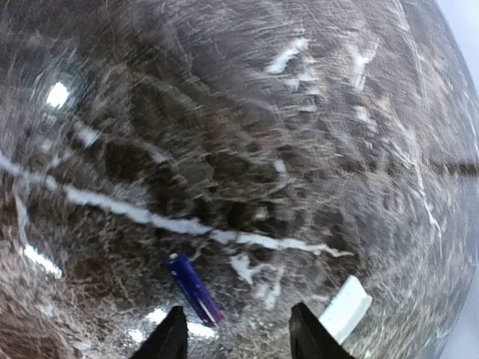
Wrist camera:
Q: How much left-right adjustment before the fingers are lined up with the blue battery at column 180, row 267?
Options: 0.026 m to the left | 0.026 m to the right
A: 0.026 m to the left
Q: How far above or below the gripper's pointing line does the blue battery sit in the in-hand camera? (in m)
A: 0.007 m up.
